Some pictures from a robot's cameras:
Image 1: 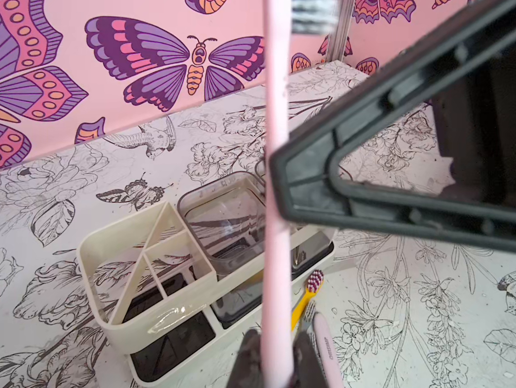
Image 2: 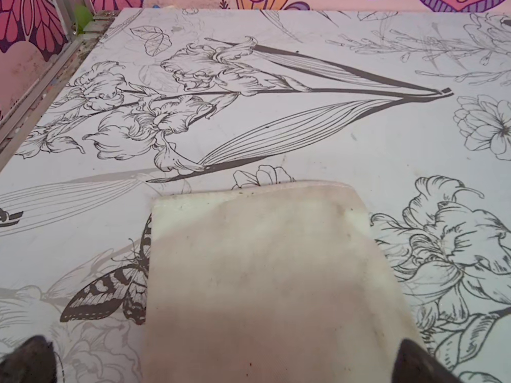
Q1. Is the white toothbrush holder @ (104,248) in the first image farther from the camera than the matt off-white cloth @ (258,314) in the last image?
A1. yep

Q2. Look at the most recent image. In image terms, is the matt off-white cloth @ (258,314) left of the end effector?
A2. nope

